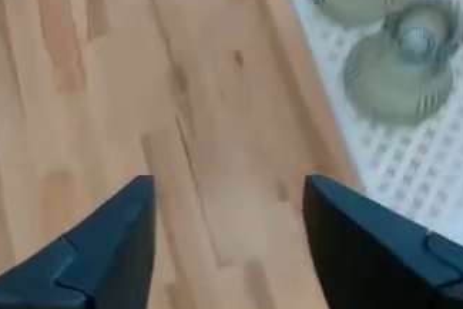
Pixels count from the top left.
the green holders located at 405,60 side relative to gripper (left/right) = right
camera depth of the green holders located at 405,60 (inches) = 11.5
